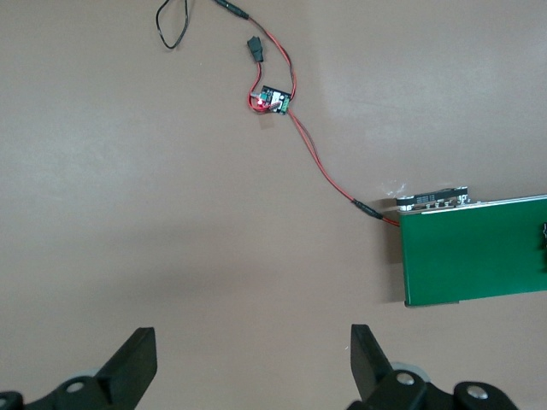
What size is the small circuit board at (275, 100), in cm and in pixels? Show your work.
True size ≈ 4.8 cm
Edges: (260, 96), (288, 105)
Size in the image = √((288 − 260)² + (105 − 96)²) = 29 px
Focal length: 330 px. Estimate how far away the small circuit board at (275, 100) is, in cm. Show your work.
Distance from the camera = focal length × true size ÷ size in the image = 330 × 4.8 ÷ 29 = 54.6 cm
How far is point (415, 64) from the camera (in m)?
0.536
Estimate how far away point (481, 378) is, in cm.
61.4
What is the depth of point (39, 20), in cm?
54.0
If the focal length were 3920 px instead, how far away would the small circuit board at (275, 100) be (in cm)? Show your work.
Distance from the camera = focal length × true size ÷ size in the image = 3920 × 4.8 ÷ 29 = 648.8 cm
